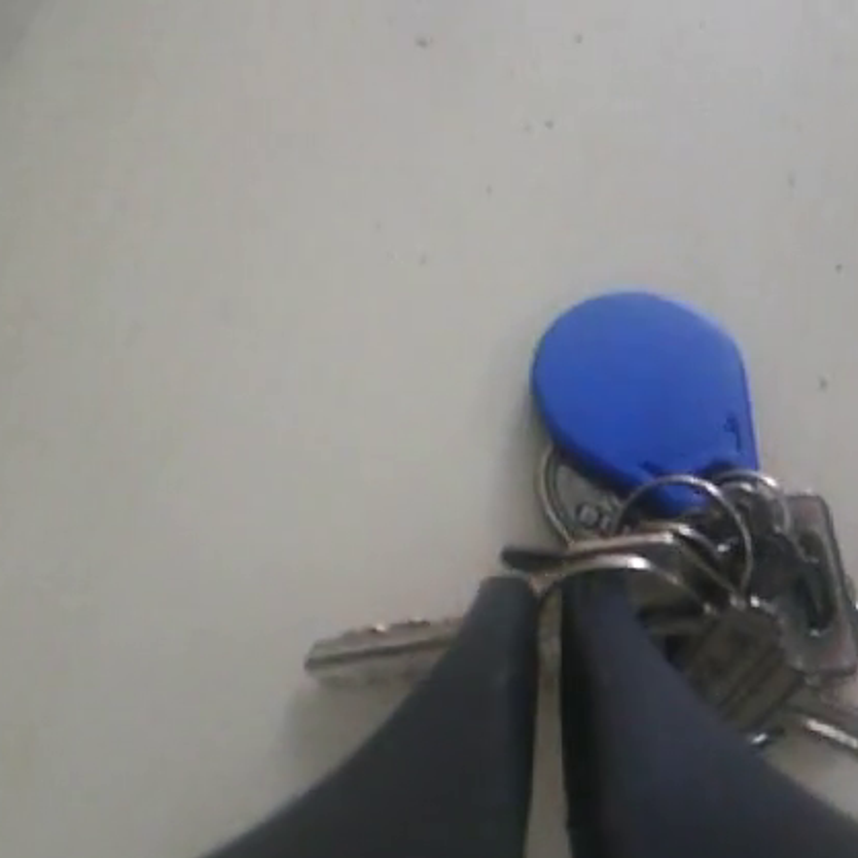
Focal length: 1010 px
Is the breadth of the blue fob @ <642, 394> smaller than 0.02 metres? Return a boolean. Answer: false
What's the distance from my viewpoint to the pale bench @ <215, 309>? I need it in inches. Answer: Roughly 6.2 inches.
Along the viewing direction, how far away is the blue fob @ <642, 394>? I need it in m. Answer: Maybe 0.143 metres.
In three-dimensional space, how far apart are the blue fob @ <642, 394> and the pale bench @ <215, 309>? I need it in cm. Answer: Roughly 6.8 centimetres.
